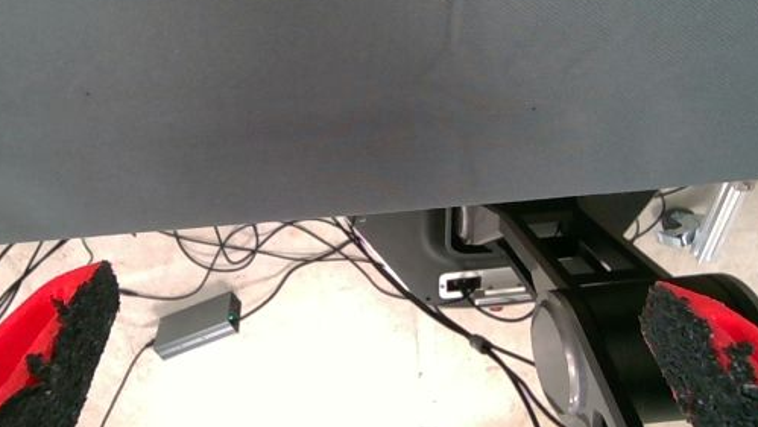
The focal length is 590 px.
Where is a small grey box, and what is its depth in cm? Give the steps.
Pixel: (207, 321)
Edge pixels: (156, 340), (240, 309)
Span in pixels = √((240 − 156)² + (340 − 309)²) = 90 px
Physical span ≈ 21.6 cm
Depth = focal length × physical span / span in pixels = 590 × 21.6 / 90 = 141.6 cm
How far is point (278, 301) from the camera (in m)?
1.434
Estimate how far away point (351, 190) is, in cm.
22.8
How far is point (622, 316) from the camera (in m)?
0.508
